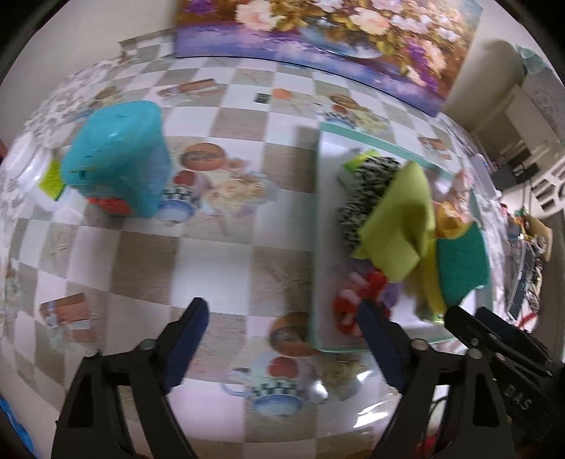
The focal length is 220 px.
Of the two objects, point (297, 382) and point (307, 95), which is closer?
point (297, 382)

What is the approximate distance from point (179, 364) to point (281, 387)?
0.13 meters

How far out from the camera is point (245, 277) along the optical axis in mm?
183

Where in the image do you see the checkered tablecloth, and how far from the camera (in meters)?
(212, 254), 0.184 meters

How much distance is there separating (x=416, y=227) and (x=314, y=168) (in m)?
0.13

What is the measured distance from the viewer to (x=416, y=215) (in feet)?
0.50

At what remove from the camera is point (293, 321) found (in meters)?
0.18

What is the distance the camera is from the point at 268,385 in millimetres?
157

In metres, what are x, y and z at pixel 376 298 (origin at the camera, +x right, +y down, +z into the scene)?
(0.074, 0.044, 0.154)

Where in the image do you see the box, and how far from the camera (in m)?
(314,247), 0.185 m

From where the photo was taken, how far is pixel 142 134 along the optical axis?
0.12 meters

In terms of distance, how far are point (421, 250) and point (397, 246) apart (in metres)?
0.03

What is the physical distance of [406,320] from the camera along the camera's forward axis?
195 millimetres

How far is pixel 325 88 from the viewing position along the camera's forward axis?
0.967 ft

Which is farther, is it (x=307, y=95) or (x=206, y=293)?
(x=307, y=95)

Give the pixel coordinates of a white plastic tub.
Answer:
(28,170)

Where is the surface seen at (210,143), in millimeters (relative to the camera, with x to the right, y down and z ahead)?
(-80, -113, 220)

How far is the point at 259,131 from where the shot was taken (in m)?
0.24

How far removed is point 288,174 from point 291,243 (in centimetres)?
7.6

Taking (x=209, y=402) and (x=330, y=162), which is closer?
(x=209, y=402)

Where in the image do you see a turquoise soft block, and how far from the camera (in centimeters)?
(120, 155), 10.6 centimeters
